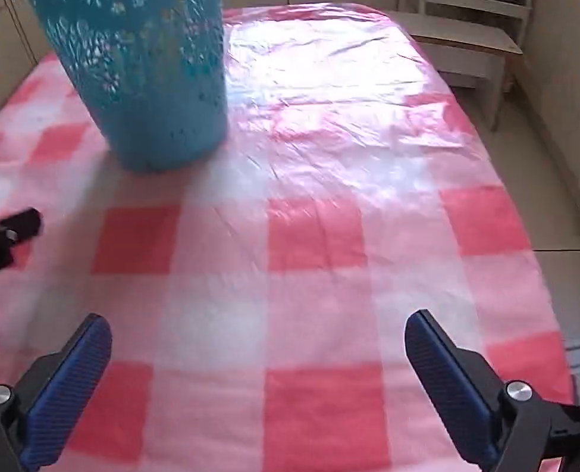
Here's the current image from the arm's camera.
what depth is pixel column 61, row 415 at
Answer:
2.8 inches
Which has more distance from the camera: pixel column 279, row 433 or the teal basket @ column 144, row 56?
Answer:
the teal basket @ column 144, row 56
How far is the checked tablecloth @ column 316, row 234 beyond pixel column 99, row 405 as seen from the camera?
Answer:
2.5 inches
